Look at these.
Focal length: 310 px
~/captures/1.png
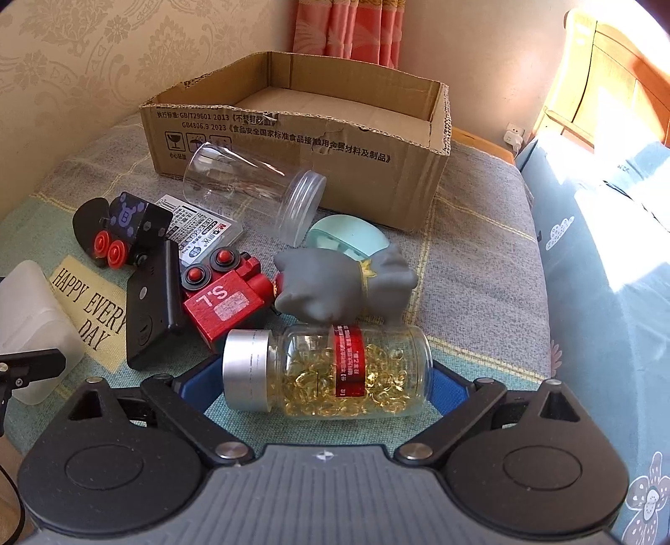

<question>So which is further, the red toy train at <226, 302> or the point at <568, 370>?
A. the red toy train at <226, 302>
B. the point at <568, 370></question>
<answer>B</answer>
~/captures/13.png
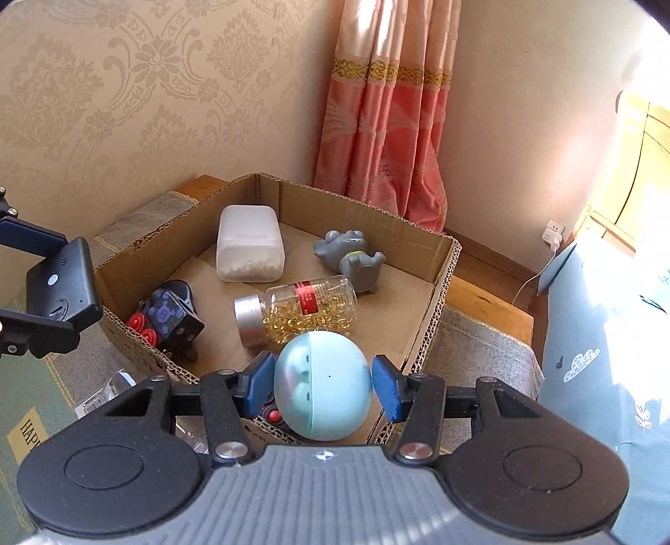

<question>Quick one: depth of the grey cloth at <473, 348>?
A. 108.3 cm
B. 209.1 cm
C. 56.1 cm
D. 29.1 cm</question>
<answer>D</answer>
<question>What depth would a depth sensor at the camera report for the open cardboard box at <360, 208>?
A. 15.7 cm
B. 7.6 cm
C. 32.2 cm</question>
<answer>C</answer>
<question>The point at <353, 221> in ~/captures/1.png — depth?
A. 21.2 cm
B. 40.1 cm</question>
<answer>A</answer>
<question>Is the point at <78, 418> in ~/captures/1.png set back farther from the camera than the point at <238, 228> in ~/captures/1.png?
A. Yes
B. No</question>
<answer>B</answer>
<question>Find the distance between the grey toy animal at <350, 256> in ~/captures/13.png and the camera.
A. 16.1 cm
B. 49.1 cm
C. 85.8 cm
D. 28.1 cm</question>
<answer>D</answer>
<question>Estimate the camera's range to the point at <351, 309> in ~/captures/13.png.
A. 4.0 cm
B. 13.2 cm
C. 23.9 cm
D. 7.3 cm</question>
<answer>C</answer>
